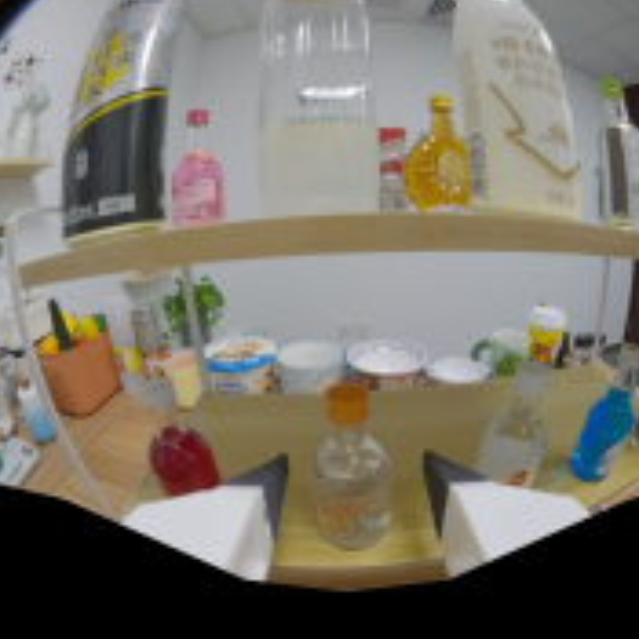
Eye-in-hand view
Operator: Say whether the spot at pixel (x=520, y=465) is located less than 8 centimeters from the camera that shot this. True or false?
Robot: false
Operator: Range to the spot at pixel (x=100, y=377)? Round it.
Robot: 56 centimeters
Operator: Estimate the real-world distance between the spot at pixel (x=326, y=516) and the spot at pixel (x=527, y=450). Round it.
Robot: 11 centimeters
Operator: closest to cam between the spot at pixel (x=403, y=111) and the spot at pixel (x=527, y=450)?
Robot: the spot at pixel (x=527, y=450)
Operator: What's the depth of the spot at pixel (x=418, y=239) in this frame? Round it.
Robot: 8 centimeters
